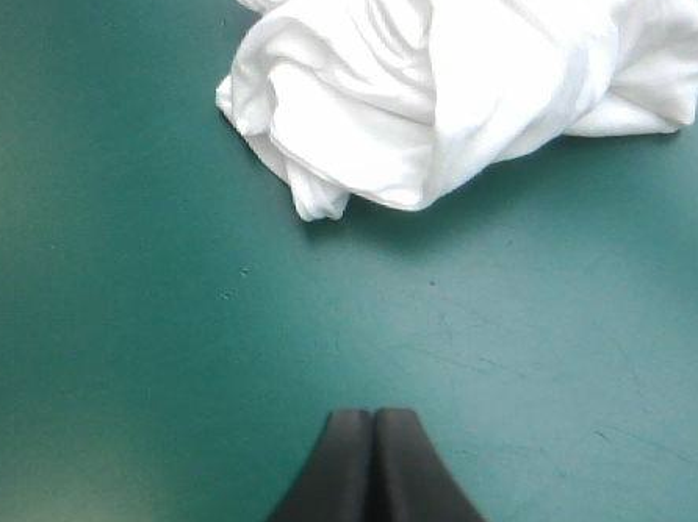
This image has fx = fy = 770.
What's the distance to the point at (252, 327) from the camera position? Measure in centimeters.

35.7 cm.

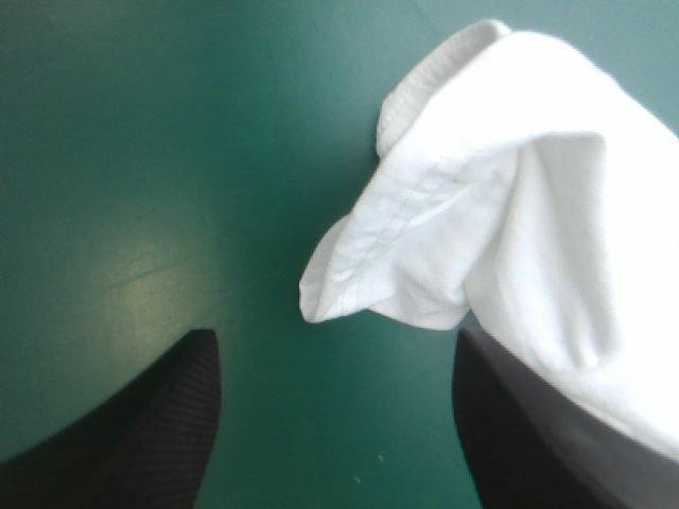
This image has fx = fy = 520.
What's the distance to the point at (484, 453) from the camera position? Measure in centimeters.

10.0 cm.

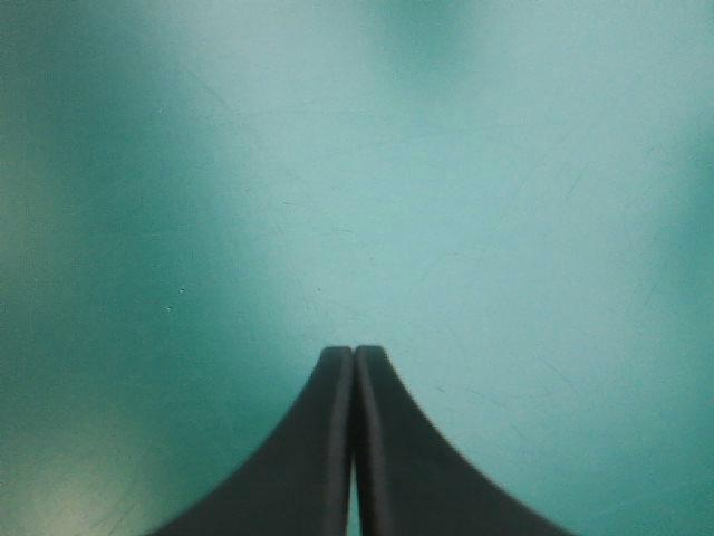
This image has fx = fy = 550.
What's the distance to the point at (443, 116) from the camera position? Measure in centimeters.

40.2 cm.

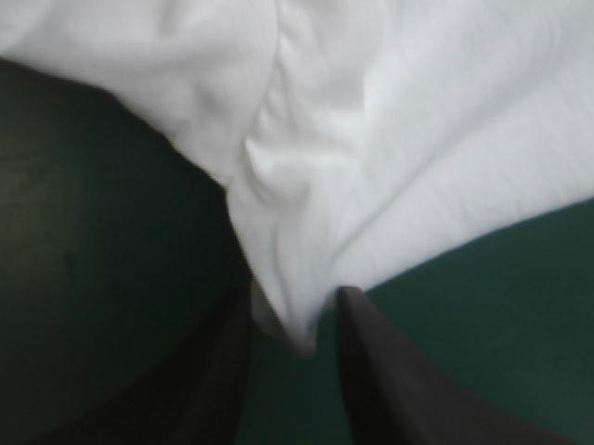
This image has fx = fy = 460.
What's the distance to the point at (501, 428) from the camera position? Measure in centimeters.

6.1 cm.

